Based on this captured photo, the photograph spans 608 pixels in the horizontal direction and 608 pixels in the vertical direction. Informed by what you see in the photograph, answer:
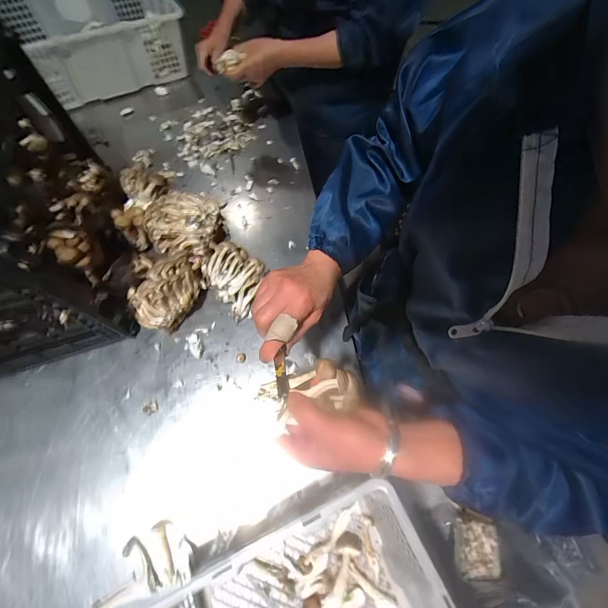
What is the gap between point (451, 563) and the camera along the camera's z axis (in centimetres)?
80.2

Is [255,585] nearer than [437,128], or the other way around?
[437,128]

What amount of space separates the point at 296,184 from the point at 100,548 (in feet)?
2.81

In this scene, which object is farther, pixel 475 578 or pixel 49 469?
pixel 475 578

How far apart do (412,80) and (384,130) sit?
2.62 inches

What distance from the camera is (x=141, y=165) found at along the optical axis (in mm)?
828

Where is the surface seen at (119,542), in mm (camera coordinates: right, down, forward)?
(-313, 402, 542)

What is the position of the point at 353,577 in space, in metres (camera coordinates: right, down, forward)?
(0.081, 0.442, 0.511)

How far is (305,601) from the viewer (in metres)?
0.50

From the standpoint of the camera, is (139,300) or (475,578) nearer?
(139,300)

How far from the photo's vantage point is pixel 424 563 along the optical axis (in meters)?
0.40

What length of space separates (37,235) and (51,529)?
0.53 meters

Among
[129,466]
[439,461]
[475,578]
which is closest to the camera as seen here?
[439,461]

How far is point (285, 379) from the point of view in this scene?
1.112 feet

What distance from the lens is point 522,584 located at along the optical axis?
739mm

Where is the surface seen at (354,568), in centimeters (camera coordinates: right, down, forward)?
(8.2, 43.2, 51.8)

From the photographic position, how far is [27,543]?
54.8 centimetres

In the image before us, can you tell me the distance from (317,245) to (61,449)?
613mm

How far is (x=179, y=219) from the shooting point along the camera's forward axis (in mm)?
647

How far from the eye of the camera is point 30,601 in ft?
1.70

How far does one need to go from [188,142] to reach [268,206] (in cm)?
31.0

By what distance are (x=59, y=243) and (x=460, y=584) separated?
1.17 metres

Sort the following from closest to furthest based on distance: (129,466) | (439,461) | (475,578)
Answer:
(439,461) < (129,466) < (475,578)
